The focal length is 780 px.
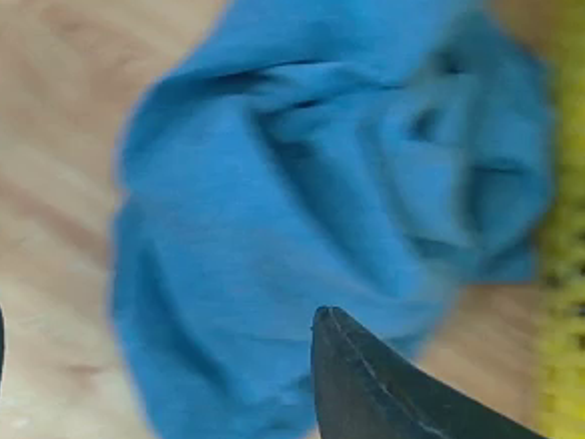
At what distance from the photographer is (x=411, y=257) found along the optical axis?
31.9cm

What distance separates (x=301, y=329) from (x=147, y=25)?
0.753 feet

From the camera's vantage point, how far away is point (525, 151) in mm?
395

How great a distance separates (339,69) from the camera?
1.152ft

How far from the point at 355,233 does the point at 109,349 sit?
182 millimetres

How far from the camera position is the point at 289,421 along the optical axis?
0.426 metres

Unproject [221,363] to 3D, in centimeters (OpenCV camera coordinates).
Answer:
(-3.8, 7.5, 40.6)

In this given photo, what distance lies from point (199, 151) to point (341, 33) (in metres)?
0.095

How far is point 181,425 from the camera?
1.348 feet

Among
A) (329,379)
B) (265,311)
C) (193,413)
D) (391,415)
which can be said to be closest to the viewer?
(391,415)

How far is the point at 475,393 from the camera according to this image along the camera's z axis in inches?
17.53

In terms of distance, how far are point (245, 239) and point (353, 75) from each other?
0.292 ft

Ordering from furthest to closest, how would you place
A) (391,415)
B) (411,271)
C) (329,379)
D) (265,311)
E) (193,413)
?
(193,413) → (265,311) → (411,271) → (329,379) → (391,415)

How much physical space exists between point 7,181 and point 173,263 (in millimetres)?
135

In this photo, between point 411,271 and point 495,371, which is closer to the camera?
point 411,271

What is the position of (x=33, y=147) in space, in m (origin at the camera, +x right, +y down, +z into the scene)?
(-0.158, -0.044, 0.459)

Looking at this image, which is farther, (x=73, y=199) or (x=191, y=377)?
(x=73, y=199)

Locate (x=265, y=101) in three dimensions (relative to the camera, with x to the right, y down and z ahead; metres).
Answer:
(-0.013, -0.054, 0.357)

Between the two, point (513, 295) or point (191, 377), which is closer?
point (191, 377)

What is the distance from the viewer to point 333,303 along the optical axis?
354 millimetres

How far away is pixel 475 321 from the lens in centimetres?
45.3

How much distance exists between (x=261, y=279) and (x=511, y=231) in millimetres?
136

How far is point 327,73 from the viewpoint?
35.5 centimetres
